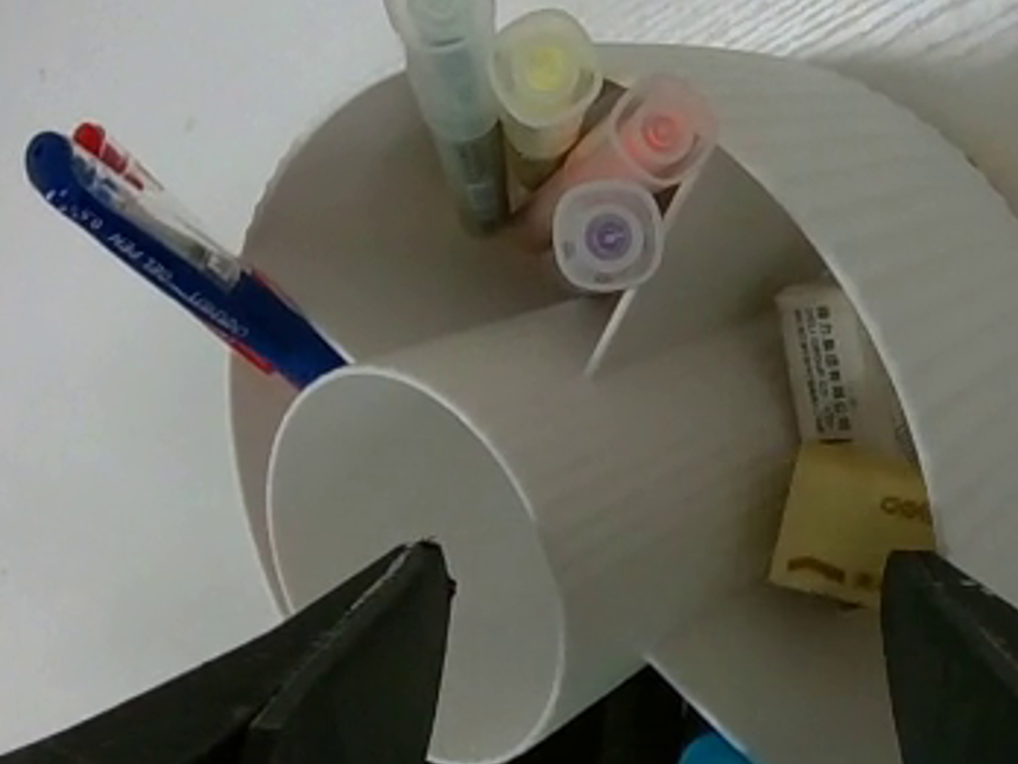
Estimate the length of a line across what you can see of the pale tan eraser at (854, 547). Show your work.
Actual size ≈ 2.6 cm
Opposite edges: (842, 601), (877, 453)
Apparent size = √((877 − 842)² + (601 − 453)²) = 152 px
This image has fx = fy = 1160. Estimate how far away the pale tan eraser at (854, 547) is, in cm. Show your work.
Distance = focal length × actual size / apparent size = 1160 × 2.6 / 152 = 19.8 cm
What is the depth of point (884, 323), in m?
0.147
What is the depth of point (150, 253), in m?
0.175
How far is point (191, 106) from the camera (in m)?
0.360
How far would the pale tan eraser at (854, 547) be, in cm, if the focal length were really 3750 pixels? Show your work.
Distance = focal length × actual size / apparent size = 3750 × 2.6 / 152 = 64.1 cm
